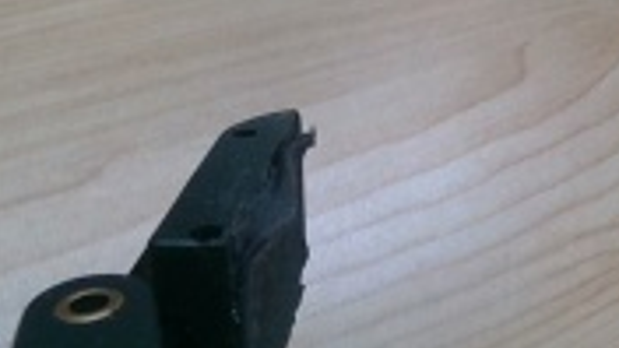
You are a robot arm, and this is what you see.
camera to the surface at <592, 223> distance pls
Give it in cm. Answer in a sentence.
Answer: The depth of the surface at <592, 223> is 20.2 cm.
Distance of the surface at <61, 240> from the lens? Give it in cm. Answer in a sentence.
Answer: Measured from the camera, the surface at <61, 240> is 17.3 cm away.
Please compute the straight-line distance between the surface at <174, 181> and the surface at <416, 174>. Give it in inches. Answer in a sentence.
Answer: The distance from the surface at <174, 181> to the surface at <416, 174> is 2.4 in.
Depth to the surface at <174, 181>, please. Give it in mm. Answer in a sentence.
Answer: In camera coordinates, the surface at <174, 181> has a depth of 186 mm.
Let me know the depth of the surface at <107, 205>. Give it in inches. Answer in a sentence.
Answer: The distance between the lens and the surface at <107, 205> is 7.1 in.
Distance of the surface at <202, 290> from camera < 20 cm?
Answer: yes
